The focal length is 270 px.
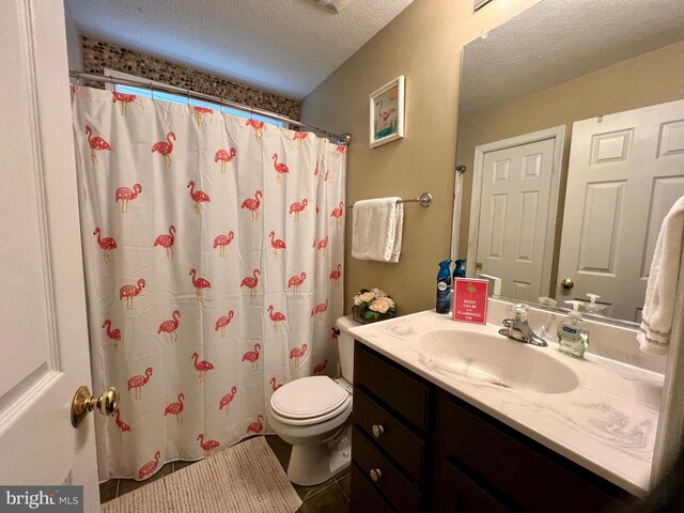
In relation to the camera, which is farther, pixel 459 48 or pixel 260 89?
pixel 260 89

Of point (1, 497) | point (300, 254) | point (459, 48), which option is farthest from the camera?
point (300, 254)

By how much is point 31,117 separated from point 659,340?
1.25 m

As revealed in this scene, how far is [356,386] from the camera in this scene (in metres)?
0.99

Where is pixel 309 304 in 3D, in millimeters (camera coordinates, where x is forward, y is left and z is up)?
(1736, 208, -304)

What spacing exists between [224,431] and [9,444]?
4.76 feet

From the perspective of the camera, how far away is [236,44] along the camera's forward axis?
1.66 metres

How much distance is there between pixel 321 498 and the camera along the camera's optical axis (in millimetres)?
1257

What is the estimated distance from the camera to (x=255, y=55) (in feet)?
5.75

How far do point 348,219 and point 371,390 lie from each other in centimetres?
119

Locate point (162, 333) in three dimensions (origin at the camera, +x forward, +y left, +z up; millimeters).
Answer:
(1353, 892, -386)

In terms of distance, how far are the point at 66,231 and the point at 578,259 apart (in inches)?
51.7

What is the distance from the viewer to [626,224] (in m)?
0.77

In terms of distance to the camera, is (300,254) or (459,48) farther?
(300,254)

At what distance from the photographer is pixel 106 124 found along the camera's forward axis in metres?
1.17

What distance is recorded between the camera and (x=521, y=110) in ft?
3.30

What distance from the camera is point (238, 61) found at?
1.83 meters

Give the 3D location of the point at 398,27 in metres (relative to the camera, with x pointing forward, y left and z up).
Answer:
(1.41, -0.29, 1.19)

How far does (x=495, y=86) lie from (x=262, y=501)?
2.05m

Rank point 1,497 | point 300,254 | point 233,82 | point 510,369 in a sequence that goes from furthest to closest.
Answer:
point 233,82
point 300,254
point 510,369
point 1,497

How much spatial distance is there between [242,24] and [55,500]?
77.8 inches

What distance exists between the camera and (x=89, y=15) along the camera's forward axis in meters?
1.47

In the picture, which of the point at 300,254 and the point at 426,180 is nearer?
the point at 426,180
